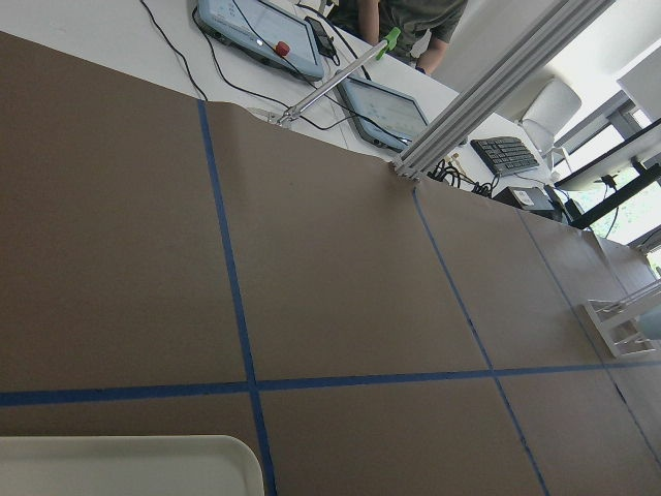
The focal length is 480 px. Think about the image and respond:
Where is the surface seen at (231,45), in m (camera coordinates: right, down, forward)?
(-0.202, -0.418, 0.979)

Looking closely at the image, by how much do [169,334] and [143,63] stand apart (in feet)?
1.788

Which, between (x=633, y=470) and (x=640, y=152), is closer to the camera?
(x=633, y=470)

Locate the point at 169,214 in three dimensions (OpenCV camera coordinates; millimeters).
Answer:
(-170, -38, 507)

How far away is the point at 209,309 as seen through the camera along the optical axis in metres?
0.470

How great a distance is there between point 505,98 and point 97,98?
1.928ft

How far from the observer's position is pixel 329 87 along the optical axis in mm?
1055

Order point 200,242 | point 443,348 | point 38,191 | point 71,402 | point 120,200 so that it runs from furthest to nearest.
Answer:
point 443,348 > point 200,242 > point 120,200 > point 38,191 > point 71,402

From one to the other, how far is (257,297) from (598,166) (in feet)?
3.784

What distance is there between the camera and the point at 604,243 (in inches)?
55.99

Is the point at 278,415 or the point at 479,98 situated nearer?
the point at 278,415

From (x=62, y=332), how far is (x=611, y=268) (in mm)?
1375

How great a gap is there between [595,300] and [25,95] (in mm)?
1130

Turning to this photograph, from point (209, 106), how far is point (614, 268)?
120.8cm

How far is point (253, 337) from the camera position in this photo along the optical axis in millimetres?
482

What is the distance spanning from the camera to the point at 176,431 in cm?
38.7

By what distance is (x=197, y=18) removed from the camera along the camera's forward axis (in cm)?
93.4

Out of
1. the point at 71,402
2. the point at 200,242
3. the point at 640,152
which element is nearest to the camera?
the point at 71,402

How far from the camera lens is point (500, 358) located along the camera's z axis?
0.732 meters

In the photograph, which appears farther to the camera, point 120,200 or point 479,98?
point 479,98

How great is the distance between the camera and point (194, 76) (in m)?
0.846

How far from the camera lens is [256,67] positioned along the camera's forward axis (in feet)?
3.253

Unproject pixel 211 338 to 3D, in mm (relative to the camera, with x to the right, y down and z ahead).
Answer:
(-113, 83, 453)
